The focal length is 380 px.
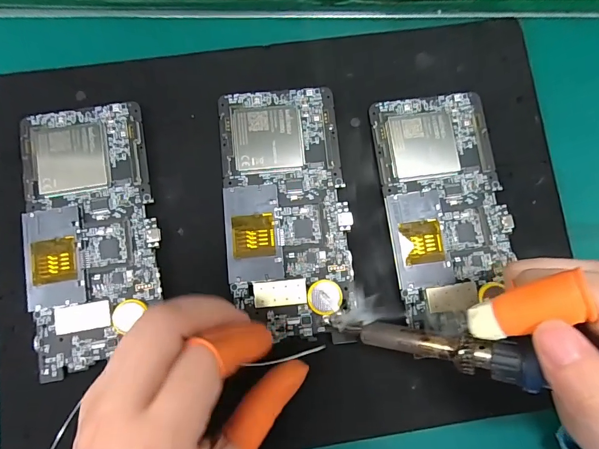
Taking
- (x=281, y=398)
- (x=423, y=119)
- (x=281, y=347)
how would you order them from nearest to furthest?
(x=281, y=398)
(x=281, y=347)
(x=423, y=119)

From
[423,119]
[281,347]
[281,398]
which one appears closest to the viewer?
[281,398]

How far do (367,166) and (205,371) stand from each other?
0.497 feet

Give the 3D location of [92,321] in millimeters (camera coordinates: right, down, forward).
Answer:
(-115, 54, 209)

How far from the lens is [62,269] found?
8.39 inches

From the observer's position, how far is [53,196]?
220mm

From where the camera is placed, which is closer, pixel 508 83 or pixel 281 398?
pixel 281 398

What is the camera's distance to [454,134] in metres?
0.24

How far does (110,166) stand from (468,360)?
217mm

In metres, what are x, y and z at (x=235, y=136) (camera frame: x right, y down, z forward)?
(-0.039, -0.054, 0.230)

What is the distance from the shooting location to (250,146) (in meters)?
0.23

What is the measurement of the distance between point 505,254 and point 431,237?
47mm

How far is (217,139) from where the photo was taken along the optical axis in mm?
232

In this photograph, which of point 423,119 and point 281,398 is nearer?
point 281,398

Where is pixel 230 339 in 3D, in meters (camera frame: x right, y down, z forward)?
(-0.030, 0.049, 0.161)

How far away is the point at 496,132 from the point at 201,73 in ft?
0.63

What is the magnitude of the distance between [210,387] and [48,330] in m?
0.12

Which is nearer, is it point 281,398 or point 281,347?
point 281,398

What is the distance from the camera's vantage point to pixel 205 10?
0.25 m

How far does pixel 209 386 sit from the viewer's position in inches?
5.83

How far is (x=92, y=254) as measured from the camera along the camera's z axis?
0.22 meters

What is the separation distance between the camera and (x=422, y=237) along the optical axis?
0.23 metres

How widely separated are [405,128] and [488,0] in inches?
4.49
